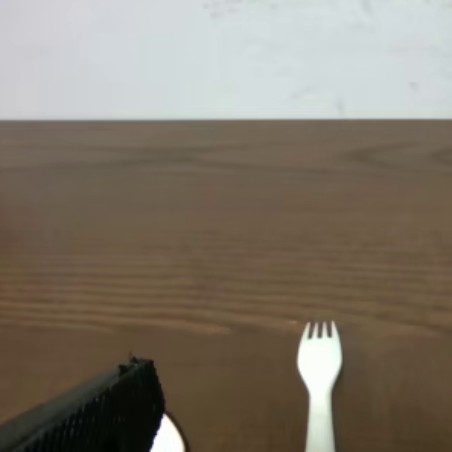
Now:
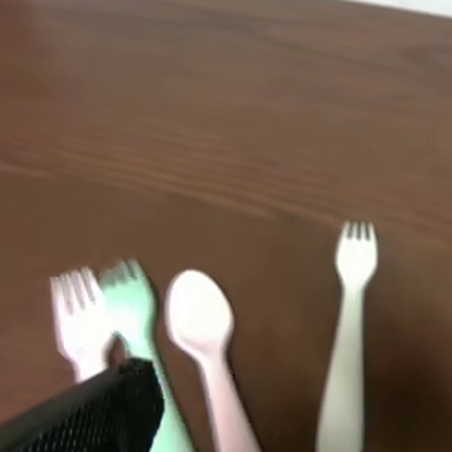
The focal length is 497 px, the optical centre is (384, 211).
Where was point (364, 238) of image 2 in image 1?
[326, 336]
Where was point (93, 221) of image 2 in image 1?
[30, 368]
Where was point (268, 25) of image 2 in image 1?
[215, 151]
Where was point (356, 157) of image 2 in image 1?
[312, 258]
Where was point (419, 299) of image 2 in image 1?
[394, 391]
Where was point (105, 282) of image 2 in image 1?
hidden
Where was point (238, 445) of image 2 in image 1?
out of view
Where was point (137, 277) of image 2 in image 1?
hidden
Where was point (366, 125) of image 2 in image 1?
[318, 226]
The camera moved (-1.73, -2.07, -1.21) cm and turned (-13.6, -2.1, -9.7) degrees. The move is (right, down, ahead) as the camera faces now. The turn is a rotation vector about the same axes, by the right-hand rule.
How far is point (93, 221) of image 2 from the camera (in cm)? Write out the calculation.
Match in image 1: (30, 368)
Lens distortion: too large to triangulate
Depth by eye ≈ 32.7 cm
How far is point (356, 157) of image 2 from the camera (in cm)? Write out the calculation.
Match in image 1: (312, 258)
Lens distortion: small
Corrected for the turn = (312, 258) rotated by (13.6, 2.1, 9.7) degrees = (333, 129)
Parallax in y = 129 − 157 = -28 px
Pixels from centre = 129 − 211 = -82 px
Depth = (focal length × move down − pixels from centre × move ahead) / parallax = (497 × (-2.07) − (-82) × (-1.21)) / (-28) = (-1028.79 − 99.22) / (-28) = -1128.01 / (-28) = 40.3 cm
